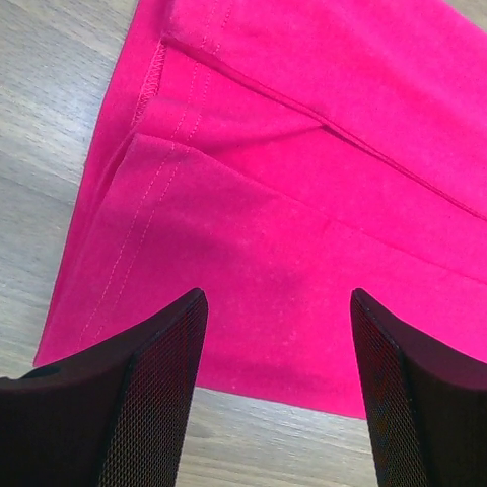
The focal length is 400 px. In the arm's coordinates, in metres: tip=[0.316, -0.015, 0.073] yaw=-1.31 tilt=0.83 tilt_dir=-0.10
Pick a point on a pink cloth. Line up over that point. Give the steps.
Pink cloth: pixel (293, 154)
Where the gripper would land: (239, 266)
Error right in the image ≈ 0.030 m
Error up in the image ≈ 0.058 m
Image right, in the arm's axes = (cos(yaw), sin(yaw)) = (cos(-1.31), sin(-1.31)) = (0.258, -0.966)
Image up, in the arm's axes = (-sin(yaw), cos(yaw)) = (0.966, 0.258)
Move = error right × image right + error up × image up = 0.030 × (0.258, -0.966) + 0.058 × (0.966, 0.258) = (0.064, -0.014) m
Goal = tip + move = (0.316, -0.015) + (0.064, -0.014) = (0.380, -0.029) m
Distance to move = √(0.064² + (-0.014)²) = 0.066 m
Lined up already (within 0.02 m)? 0.066 ≥ 0.02, so no
